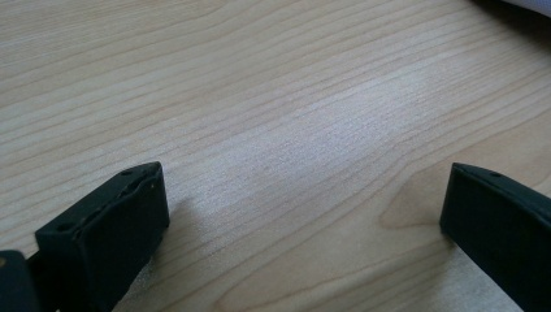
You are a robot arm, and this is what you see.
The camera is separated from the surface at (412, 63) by 0.131 metres.
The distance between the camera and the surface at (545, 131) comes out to 0.116 metres.
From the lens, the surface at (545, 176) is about 0.108 metres away.
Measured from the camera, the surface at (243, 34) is 0.139 metres away.
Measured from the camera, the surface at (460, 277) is 0.093 metres away.
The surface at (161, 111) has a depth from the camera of 0.119 metres.
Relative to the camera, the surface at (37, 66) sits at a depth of 0.129 metres.
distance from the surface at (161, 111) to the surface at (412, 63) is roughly 0.116 metres
